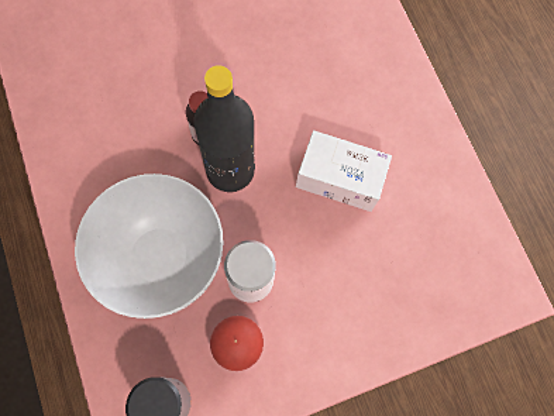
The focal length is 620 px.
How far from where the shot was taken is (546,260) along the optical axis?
5.560 ft

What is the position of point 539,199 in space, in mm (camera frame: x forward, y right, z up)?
(1741, 742, 24)

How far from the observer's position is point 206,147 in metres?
0.78

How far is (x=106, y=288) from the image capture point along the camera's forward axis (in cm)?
86.2

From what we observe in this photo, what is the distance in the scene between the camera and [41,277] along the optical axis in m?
1.64

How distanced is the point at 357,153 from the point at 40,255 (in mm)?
1084

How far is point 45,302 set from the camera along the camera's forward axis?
5.335ft

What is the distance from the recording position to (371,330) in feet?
2.94

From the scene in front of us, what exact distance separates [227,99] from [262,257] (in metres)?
0.22

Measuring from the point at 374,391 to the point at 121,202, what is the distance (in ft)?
3.17

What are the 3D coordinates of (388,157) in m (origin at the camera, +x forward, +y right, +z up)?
(0.898, 0.162, 0.074)

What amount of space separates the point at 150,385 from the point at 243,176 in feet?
1.02

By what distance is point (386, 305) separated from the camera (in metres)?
0.91

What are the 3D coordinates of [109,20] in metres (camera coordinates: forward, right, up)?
(1.019, -0.280, 0.312)

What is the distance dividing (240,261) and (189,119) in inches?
8.99

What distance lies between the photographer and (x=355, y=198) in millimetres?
905

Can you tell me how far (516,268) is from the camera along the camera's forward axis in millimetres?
927
